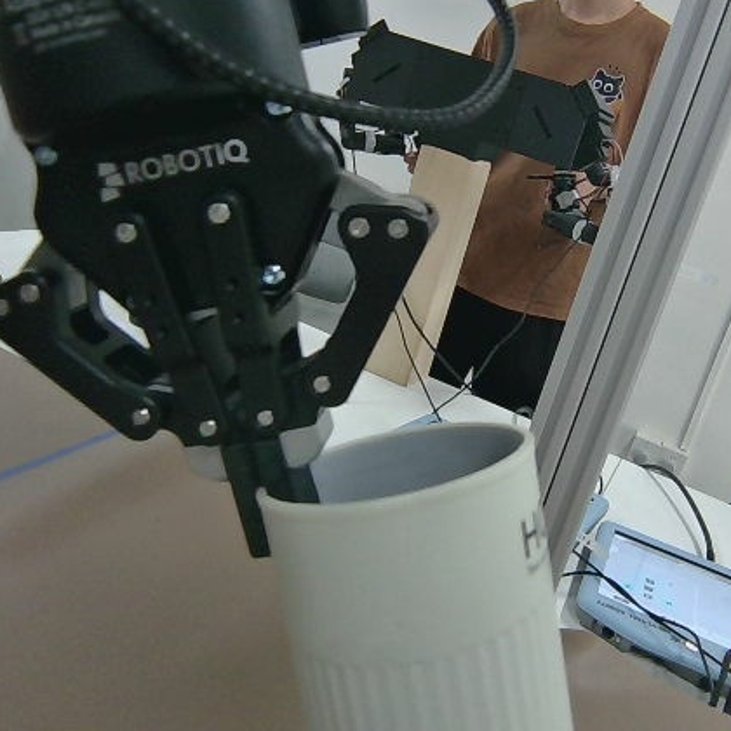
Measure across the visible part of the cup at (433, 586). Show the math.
Real size ≈ 6.5 cm
Edge pixels: (284, 607), (550, 570)
Size in the image = √((550 − 284)² + (607 − 570)²) = 269 px
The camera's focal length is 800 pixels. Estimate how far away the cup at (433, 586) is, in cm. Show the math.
Distance from the camera = focal length × real size ÷ size in the image = 800 × 6.5 ÷ 269 = 19.3 cm
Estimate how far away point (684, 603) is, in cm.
91.1
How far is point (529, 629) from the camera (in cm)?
18.9
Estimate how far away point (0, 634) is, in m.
0.493
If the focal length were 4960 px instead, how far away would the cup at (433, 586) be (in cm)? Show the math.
Distance from the camera = focal length × real size ÷ size in the image = 4960 × 6.5 ÷ 269 = 119.9 cm
